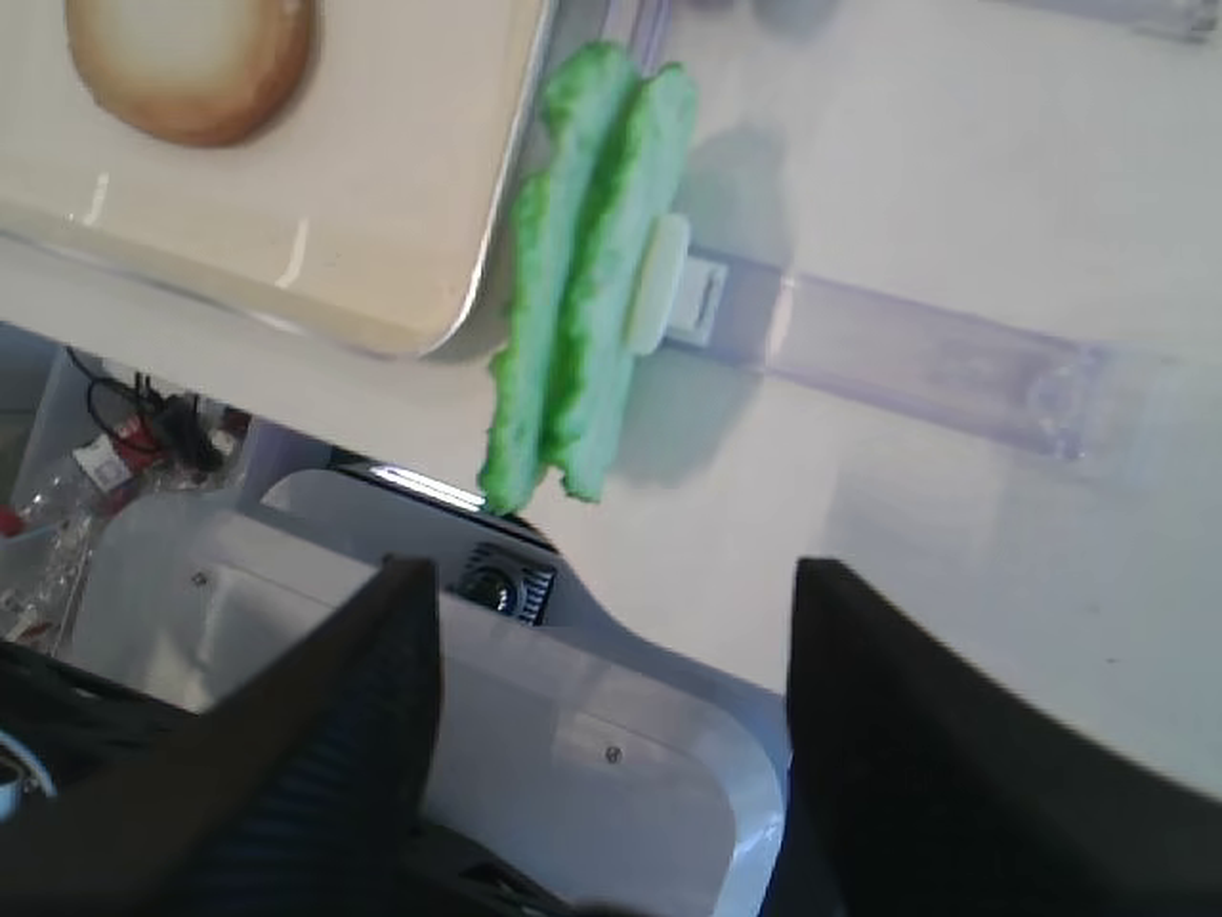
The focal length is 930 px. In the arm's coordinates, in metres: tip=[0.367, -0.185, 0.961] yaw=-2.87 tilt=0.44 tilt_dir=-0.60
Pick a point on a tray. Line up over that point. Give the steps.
Tray: at (340, 228)
Where the gripper would land: (778, 510)
Gap right in the picture ~ -0.154 m
Gap up in the picture ~ 0.094 m
Picture right, in the arm's axes = (cos(yaw), sin(yaw)) = (cos(-2.87), sin(-2.87)) = (-0.963, -0.268)
Picture up, in the arm's axes = (-sin(yaw), cos(yaw)) = (0.268, -0.963)
Move = gap right * picture right + gap up * picture up = -0.154 * (-0.963, -0.268) + 0.094 * (0.268, -0.963) = (0.173, -0.049) m
New position = tip + move = (0.367, -0.185) + (0.173, -0.049) = (0.540, -0.234) m
Length of the move = sqrt(0.173**2 + (-0.049)**2) = 0.180 m
Lined up already (within 0.02 m)? 0.180 >= 0.02, so no
